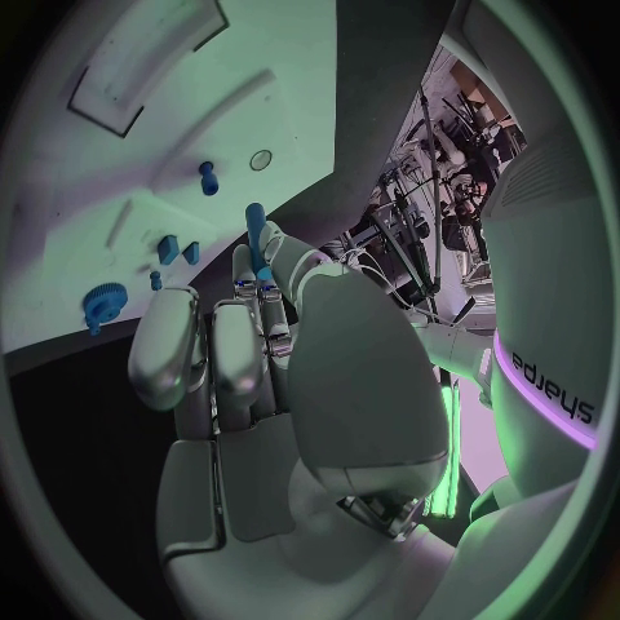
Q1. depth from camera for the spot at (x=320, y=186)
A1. Around 25.3 cm

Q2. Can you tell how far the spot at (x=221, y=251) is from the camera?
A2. Around 25.0 cm

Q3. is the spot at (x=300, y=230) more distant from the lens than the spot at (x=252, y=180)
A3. Yep

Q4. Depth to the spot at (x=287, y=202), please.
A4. Around 24.2 cm

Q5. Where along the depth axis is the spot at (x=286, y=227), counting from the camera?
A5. Around 33.1 cm

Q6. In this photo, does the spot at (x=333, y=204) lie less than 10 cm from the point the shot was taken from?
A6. Nope

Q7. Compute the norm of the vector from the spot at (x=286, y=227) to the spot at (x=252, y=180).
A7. Around 17.8 cm

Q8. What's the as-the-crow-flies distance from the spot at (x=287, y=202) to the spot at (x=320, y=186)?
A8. Around 6.1 cm

